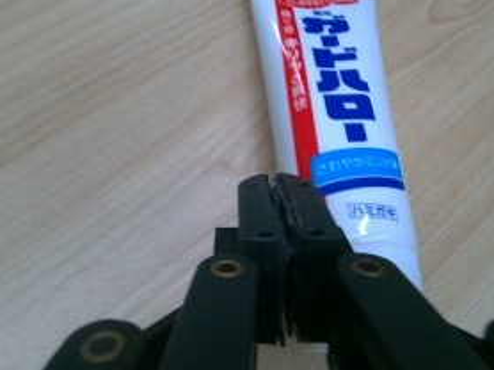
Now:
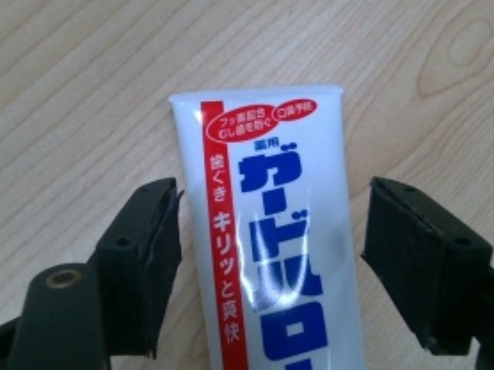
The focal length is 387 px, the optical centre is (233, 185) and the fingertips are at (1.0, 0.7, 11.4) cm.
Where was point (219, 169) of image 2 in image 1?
[288, 18]
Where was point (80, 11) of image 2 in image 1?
out of view
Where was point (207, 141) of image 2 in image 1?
[277, 3]
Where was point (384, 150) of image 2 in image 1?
[406, 49]
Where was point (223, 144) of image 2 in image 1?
[289, 7]
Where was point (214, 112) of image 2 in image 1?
out of view
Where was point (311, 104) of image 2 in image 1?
out of view
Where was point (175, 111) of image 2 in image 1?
out of view
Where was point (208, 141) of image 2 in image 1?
[279, 3]
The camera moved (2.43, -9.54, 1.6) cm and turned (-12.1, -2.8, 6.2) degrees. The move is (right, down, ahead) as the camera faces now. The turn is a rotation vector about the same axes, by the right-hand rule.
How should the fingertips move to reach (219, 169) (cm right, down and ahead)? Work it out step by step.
In image 1: (288, 18)
Lens distortion: small
Corrected for the turn = (288, 18) rotated by (12.1, 2.8, -6.2) degrees = (290, -99)
Parallax in y = -99 − 169 = -268 px
Pixels from centre = -99 − 185 = -284 px
Depth = (focal length × move down − pixels from centre × move ahead) ÷ parallax = (387 × (-9.54) − (-284) × 1.6) ÷ (-268) = (-3691.98 − (-454.4)) ÷ (-268) = -3237.58 ÷ (-268) = 12.1 cm
Right of the camera = (x − centre x) × depth ÷ focal length = (219 − 233) × 12.1 ÷ 387 = -0.4 cm
Down from the camera = (y − centre y) × depth ÷ focal length = (169 − 185) × 12.1 ÷ 387 = -0.5 cm
Offset = (right, down, depth) − fingertips = (-0.4, -0.5, 12.1) − (1.0, 0.7, 11.4) = (-1.4, -1.2, 0.7) cm
Between the fingers? maybe
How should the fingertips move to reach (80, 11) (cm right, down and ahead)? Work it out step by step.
In image 1: out of view, so can't triangulate
Depth by eye ≈ 14.7 cm
Right of the camera = (x − centre x) × depth ÷ focal length = (80 − 233) × 14.7 ÷ 387 = -5.8 cm
Down from the camera = (y − centre y) × depth ÷ focal length = (11 − 185) × 14.7 ÷ 387 = -6.6 cm
Offset = (right, down, depth) − fingertips = (-5.8, -6.6, 14.7) − (1.0, 0.7, 11.4) = (-6.8, -7.3, 3.3) cm
Between the fingers? no
